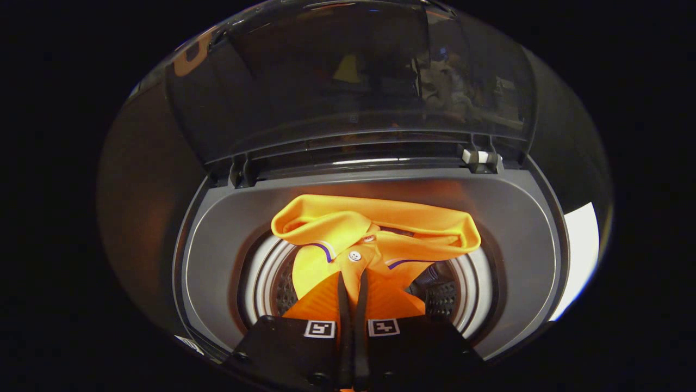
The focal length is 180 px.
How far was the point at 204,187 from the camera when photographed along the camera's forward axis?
0.515 feet

